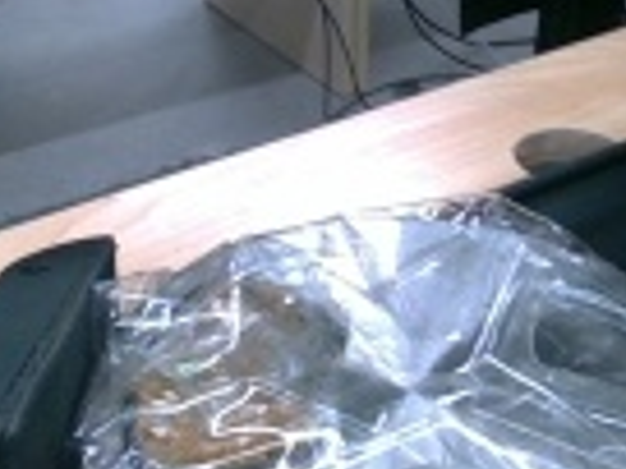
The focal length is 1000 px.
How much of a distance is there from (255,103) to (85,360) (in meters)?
1.822

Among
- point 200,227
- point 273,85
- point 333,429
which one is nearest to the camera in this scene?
point 333,429

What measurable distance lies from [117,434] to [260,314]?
1.4 cm

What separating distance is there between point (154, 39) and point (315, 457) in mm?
2157

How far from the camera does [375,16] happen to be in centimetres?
214.0

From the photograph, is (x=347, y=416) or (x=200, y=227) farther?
(x=200, y=227)

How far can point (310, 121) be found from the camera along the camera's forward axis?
182.3cm

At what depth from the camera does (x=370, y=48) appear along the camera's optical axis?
6.619 feet

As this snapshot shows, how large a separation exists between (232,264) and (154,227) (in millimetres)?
308

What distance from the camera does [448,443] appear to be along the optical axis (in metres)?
0.066

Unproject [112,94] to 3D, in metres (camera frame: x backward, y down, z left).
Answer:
(-1.923, -0.271, 0.388)

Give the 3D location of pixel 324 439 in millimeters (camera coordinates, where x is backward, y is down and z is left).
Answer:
(-66, 14, -1)

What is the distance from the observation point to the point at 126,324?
78 millimetres

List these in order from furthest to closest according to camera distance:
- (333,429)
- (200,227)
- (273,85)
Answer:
(273,85) → (200,227) → (333,429)

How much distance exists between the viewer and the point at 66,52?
6.859 feet

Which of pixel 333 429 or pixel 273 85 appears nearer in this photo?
pixel 333 429

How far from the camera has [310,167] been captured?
0.419 metres

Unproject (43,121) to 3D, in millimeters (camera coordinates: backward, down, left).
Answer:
(-1826, -207, 496)

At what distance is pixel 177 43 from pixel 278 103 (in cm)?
36.0

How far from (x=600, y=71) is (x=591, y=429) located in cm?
45.9

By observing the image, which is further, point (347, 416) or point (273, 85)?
point (273, 85)

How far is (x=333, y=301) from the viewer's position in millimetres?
75

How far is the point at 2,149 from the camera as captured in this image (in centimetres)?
173.7
